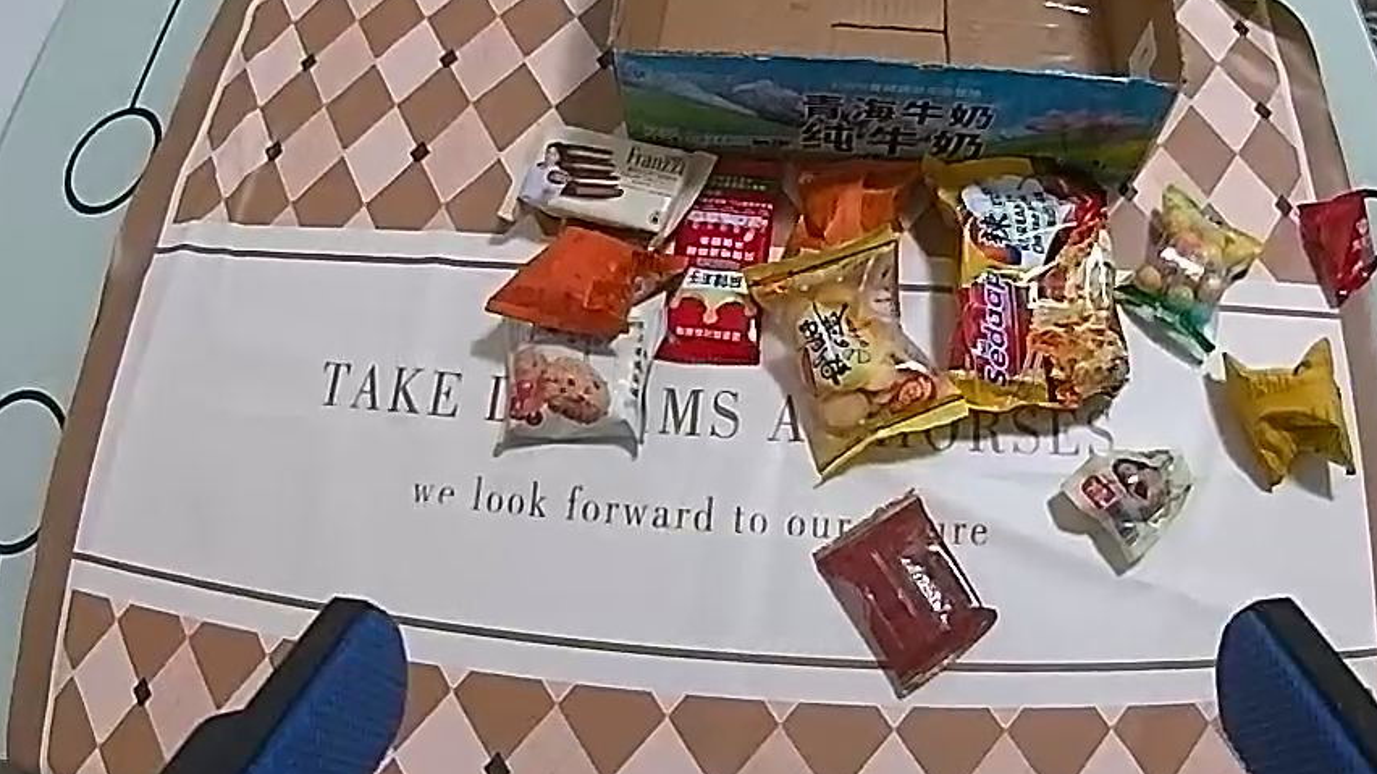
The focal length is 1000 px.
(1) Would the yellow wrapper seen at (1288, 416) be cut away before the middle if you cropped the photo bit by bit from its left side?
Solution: no
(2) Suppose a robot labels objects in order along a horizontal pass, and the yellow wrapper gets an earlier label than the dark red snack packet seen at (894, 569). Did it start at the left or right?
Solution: right
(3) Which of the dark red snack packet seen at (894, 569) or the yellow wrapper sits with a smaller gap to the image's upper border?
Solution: the yellow wrapper
